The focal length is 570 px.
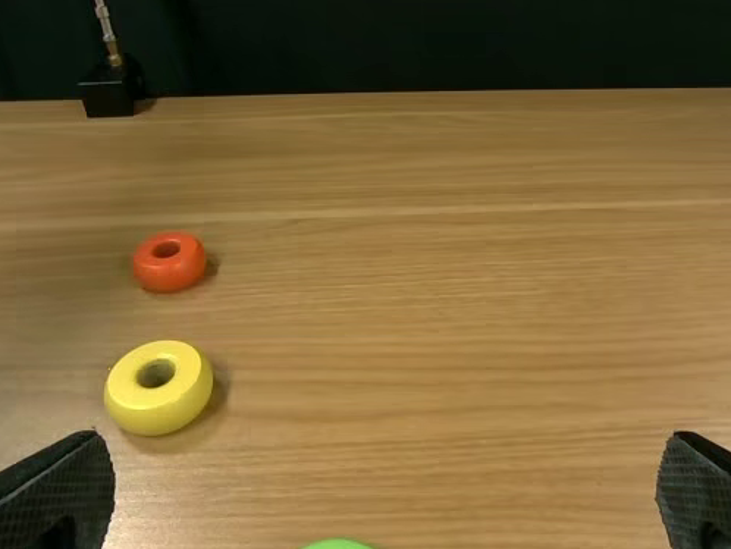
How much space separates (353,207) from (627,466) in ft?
0.820

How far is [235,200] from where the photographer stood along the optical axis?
0.431 meters

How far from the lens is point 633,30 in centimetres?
60.8

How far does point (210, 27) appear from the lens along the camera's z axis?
0.650 metres

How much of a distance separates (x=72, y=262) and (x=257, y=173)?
0.153 meters

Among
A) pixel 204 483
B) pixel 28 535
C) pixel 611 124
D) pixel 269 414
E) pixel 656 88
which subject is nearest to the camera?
pixel 28 535

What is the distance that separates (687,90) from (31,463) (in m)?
0.679

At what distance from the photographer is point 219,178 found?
458 millimetres

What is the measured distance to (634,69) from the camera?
0.634 metres

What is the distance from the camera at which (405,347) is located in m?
0.310

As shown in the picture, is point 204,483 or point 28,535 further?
point 204,483

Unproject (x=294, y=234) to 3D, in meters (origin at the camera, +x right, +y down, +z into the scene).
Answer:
(-0.049, -0.028, 0.396)

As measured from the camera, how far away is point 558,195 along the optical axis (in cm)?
42.8

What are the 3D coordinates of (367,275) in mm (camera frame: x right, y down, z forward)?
(2, 0, 359)

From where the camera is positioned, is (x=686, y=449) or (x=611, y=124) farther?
(x=611, y=124)

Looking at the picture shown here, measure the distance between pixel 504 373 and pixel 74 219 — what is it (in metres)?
0.321

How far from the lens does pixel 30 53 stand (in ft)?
2.252

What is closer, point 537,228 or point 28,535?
point 28,535

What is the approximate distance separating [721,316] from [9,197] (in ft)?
1.647

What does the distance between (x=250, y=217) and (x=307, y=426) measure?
188 mm

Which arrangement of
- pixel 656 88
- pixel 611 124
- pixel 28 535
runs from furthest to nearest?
pixel 656 88 > pixel 611 124 > pixel 28 535

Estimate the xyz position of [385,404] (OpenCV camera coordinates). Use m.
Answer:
(0.010, 0.063, 0.281)

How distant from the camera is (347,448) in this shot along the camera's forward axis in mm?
262
